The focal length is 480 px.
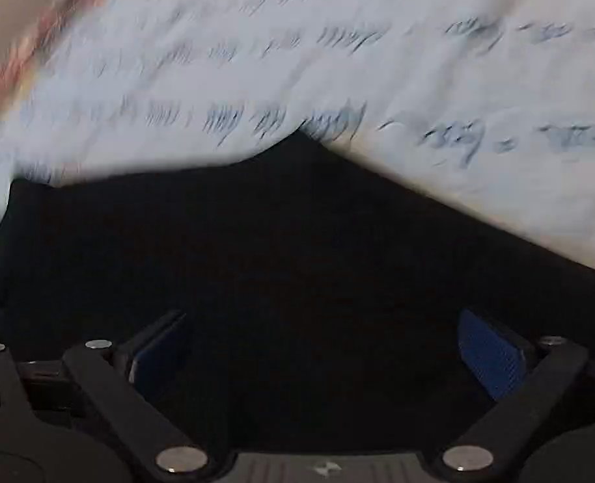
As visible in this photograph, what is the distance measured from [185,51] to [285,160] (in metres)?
0.211

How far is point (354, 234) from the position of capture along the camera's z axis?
184 millimetres

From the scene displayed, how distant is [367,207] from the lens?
18.5cm

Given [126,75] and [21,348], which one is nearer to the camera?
[21,348]

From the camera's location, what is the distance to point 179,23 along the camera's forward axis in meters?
0.415

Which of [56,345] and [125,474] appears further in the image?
[56,345]

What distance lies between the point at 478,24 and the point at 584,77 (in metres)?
0.068

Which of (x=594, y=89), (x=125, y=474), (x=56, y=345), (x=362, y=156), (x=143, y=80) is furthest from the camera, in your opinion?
(x=143, y=80)

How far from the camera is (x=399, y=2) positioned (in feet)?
0.839

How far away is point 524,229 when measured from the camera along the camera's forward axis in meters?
0.155

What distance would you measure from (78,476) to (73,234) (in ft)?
0.893

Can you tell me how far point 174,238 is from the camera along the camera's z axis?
0.241 metres

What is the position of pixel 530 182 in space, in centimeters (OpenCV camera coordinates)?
(8.4, -2.0, 16.2)

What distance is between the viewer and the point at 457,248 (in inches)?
6.30

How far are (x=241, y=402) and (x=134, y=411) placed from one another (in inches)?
4.36

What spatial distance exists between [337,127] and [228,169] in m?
0.057

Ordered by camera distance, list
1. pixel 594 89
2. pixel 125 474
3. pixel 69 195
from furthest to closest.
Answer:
pixel 69 195 → pixel 594 89 → pixel 125 474

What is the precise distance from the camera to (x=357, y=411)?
0.153 metres

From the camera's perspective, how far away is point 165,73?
1.204 feet

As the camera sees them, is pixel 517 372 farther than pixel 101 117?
No

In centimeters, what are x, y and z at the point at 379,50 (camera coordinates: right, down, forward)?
(4.3, -10.1, 24.2)

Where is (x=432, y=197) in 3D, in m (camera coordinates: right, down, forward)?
(0.052, -0.017, 0.182)

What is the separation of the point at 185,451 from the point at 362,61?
227 millimetres
